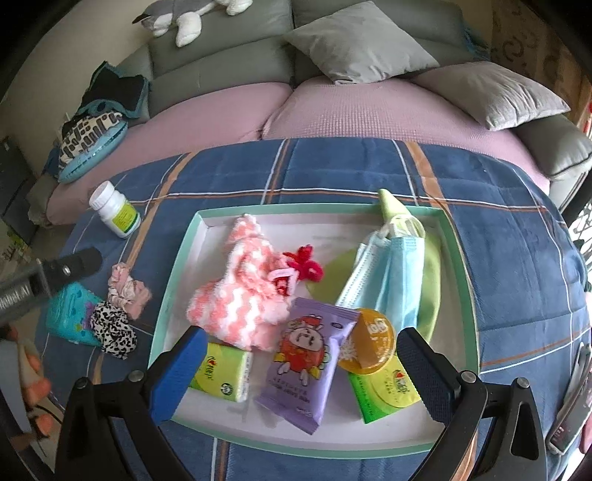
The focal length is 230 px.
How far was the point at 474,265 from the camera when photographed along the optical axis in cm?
19.8

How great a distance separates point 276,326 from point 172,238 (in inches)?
8.03

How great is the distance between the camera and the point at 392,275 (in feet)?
0.582

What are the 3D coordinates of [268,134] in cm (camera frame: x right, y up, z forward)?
(-7.0, 28.4, 45.0)

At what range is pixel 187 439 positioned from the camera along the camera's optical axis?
151 millimetres

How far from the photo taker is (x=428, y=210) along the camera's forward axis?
216mm

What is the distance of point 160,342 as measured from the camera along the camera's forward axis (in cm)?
18.7

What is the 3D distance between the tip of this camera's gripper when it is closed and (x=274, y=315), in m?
0.063

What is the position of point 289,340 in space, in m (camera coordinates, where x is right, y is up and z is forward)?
(-0.008, -0.064, 0.173)

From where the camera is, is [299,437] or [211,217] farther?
[211,217]

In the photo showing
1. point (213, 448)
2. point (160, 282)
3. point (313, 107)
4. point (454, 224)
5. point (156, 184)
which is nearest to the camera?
point (213, 448)

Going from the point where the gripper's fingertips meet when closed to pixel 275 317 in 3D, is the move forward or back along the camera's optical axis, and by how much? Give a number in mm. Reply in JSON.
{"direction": "forward", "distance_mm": 58}

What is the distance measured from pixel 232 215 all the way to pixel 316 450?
25.5 cm

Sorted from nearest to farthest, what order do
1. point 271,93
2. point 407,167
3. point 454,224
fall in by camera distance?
1. point 454,224
2. point 407,167
3. point 271,93

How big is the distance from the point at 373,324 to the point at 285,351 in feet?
0.233

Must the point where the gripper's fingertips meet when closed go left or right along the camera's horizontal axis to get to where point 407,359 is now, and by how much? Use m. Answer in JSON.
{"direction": "right", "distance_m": 0.048}

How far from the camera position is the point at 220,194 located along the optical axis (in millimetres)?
314

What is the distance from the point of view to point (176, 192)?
13.18 inches

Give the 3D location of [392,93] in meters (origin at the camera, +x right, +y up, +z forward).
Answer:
(0.245, 0.446, 0.448)

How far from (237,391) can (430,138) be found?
0.506 meters

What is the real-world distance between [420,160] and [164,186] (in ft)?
1.476

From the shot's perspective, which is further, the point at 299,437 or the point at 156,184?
the point at 156,184

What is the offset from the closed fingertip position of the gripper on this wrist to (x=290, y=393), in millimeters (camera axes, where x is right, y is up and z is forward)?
(-8, -62, 20)

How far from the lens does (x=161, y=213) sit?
0.317 metres

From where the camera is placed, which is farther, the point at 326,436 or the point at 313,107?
the point at 313,107

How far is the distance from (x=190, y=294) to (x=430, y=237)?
0.885 ft

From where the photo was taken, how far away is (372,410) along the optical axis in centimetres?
13.7
